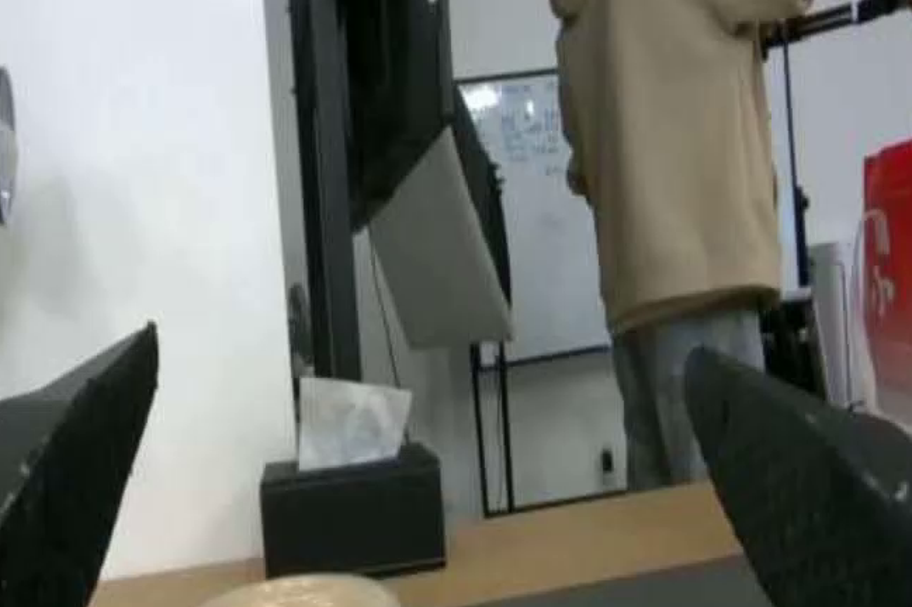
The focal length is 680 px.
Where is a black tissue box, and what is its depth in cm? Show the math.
Position in the image: (360, 519)
Edges: (263, 520), (442, 507)
Apparent size = √((442 - 263)² + (520 - 507)²) = 179 px
Physical size ≈ 19.7 cm
Depth = focal length × physical size / apparent size = 680 × 19.7 / 179 = 74.8 cm
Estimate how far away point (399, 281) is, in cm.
223.1
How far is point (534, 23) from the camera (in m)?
3.203
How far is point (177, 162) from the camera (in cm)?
88.8
